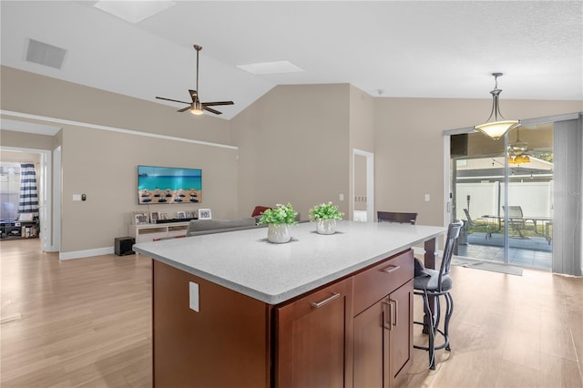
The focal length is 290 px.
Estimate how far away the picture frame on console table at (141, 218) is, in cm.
599.2
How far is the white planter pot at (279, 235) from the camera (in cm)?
180.6
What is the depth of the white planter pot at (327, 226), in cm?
215.6
